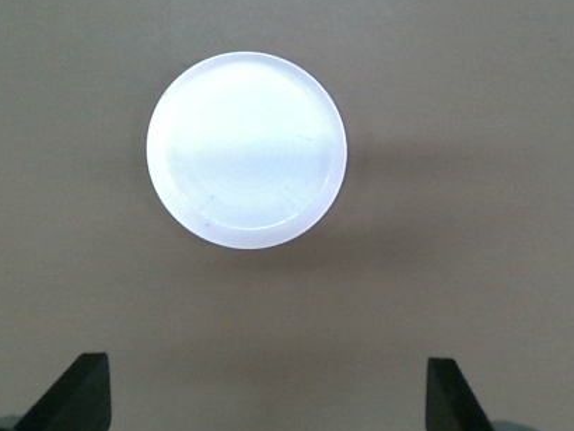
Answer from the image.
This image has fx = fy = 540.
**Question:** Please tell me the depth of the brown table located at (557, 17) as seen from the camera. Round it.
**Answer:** 0.48 m

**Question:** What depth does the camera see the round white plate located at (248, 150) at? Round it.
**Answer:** 0.51 m

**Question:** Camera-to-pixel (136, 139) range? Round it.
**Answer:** 0.52 m

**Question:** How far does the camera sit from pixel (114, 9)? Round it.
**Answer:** 0.48 m

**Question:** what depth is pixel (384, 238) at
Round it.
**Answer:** 0.54 m

